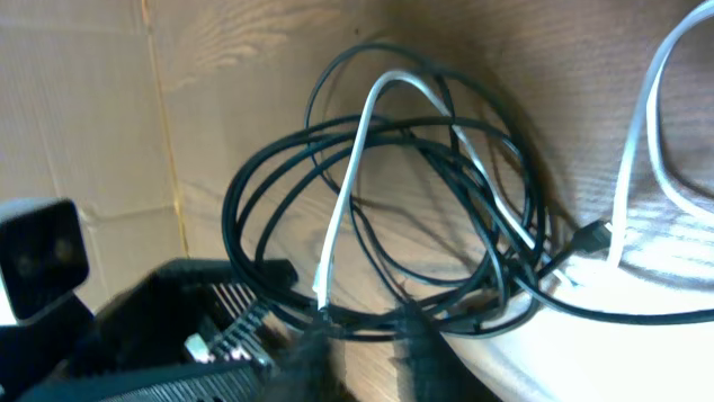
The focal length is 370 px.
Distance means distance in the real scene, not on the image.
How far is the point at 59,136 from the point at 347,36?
713 mm

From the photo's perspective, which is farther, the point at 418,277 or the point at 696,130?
the point at 418,277

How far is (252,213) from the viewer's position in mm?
506

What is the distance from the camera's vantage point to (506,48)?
19.1 centimetres

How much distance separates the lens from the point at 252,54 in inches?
16.58

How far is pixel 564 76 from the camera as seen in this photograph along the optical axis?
17.2 cm

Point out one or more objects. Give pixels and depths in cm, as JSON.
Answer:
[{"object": "cardboard panel", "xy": [76, 100], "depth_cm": 71.3}]

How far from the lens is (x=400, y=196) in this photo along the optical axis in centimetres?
27.5

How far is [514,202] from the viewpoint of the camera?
8.04 inches

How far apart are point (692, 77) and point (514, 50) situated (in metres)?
0.07

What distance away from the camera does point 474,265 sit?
234 mm

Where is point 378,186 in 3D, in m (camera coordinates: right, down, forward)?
(0.017, -0.012, 0.291)

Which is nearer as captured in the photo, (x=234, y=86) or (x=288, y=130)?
(x=288, y=130)

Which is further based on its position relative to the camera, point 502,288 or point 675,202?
point 502,288

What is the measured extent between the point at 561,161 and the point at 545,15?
7.1 cm

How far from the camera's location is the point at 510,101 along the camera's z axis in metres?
0.20

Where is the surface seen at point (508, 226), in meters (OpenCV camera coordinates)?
(0.080, 0.014, 0.194)

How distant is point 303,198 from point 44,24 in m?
0.68
